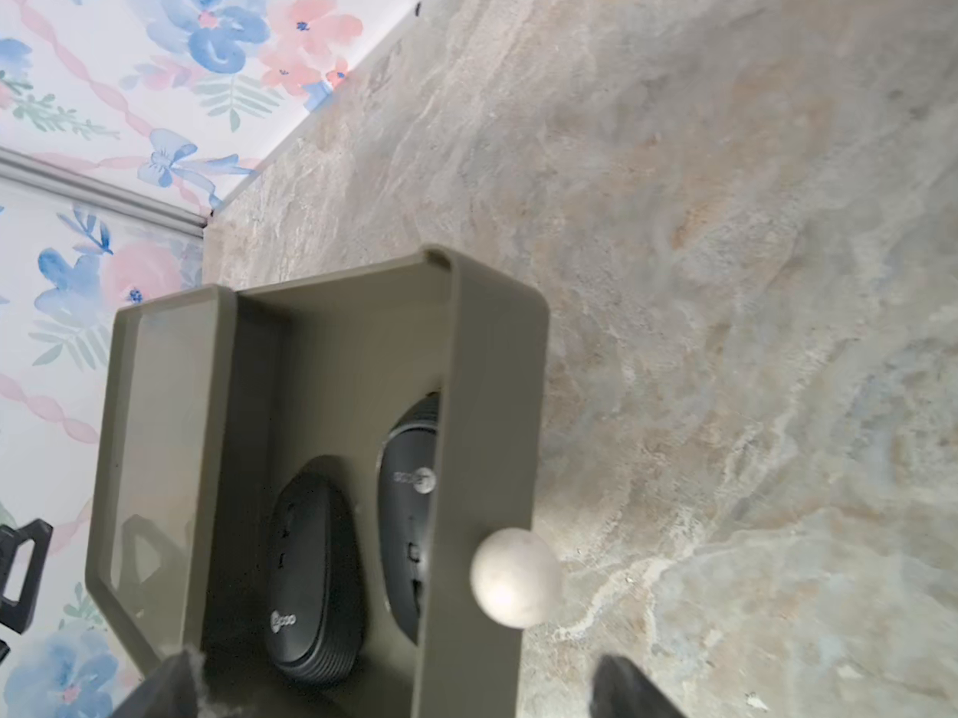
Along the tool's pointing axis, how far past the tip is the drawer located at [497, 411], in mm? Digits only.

94

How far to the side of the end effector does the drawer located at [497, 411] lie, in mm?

right by 30

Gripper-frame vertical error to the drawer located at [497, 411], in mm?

up by 3

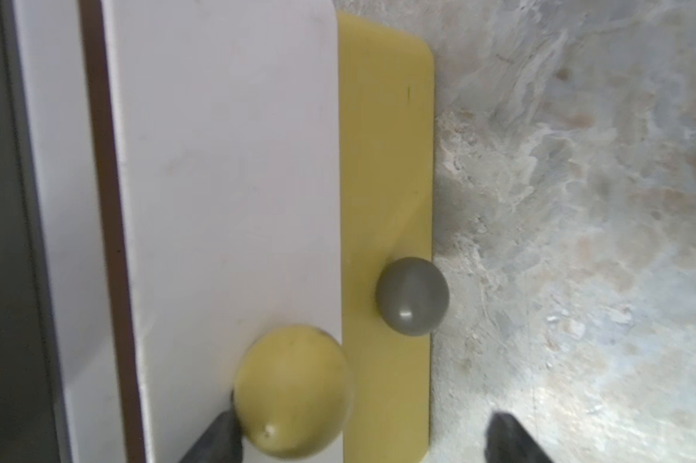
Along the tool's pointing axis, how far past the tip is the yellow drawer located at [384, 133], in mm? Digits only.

80

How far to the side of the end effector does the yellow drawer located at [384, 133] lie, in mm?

right by 2

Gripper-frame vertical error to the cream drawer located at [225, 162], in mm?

up by 57

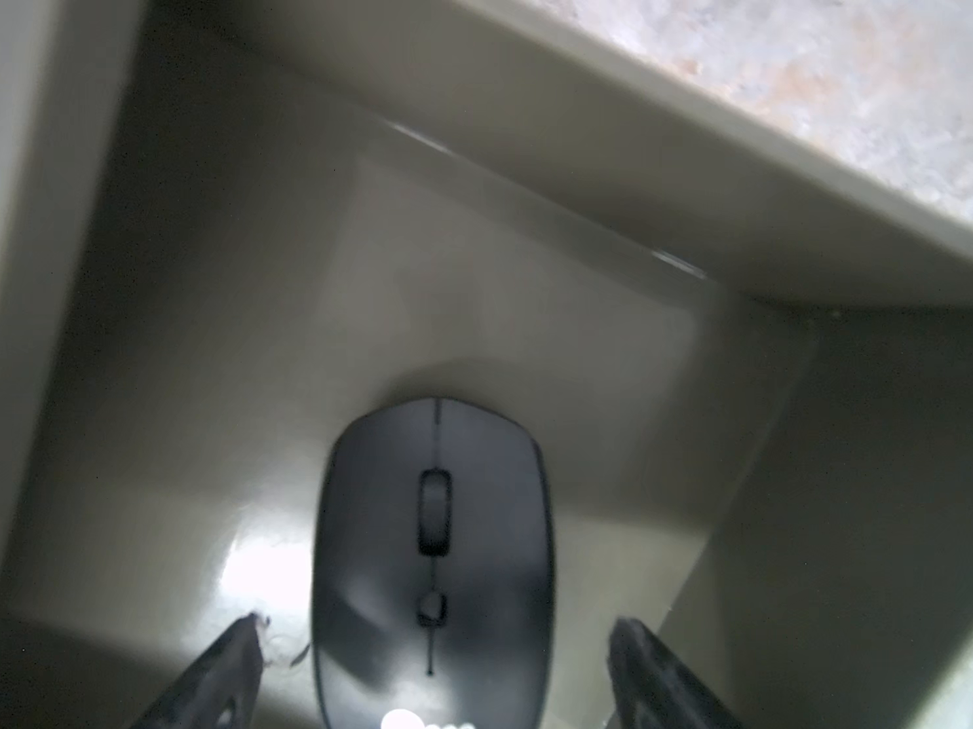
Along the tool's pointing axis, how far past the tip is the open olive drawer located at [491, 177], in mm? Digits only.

57

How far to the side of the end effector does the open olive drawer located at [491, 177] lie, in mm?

right by 10

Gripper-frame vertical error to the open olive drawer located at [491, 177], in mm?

up by 84

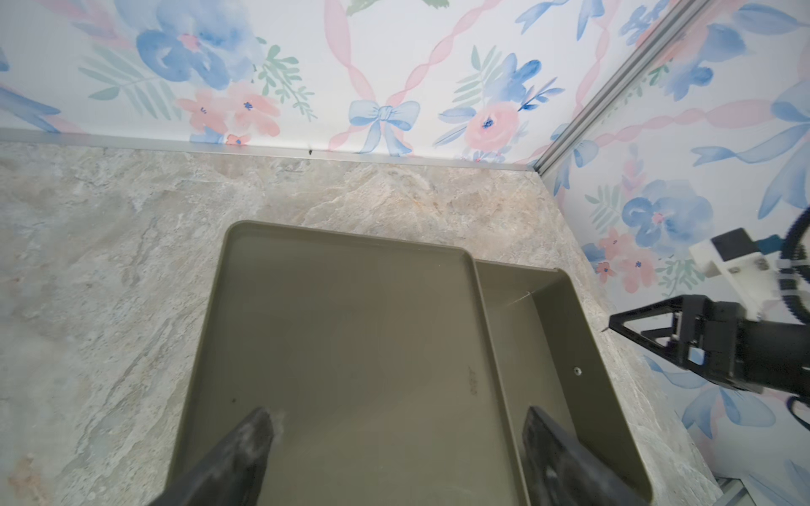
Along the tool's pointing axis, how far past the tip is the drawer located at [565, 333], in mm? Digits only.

181

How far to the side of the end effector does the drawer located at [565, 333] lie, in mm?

right by 184

